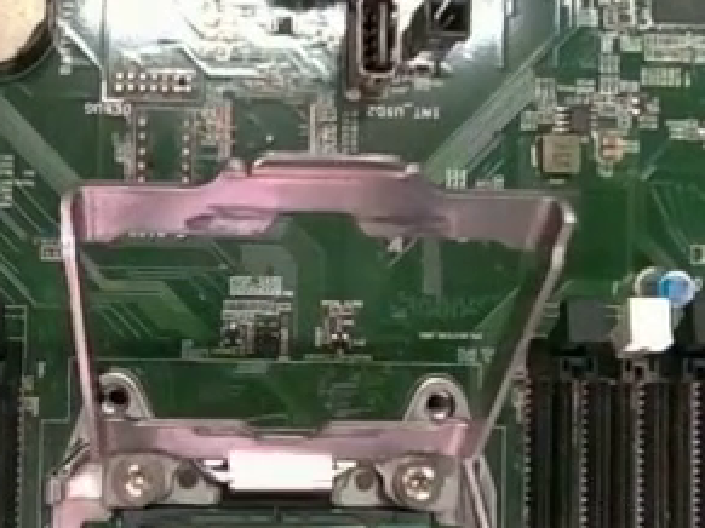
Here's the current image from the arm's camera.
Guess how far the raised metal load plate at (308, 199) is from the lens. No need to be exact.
7 in
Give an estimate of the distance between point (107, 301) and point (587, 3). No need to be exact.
4 in
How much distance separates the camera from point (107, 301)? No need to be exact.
6 in
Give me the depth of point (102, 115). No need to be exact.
6 in
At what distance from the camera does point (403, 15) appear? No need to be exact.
7 in
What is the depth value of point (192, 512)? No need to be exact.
6 in
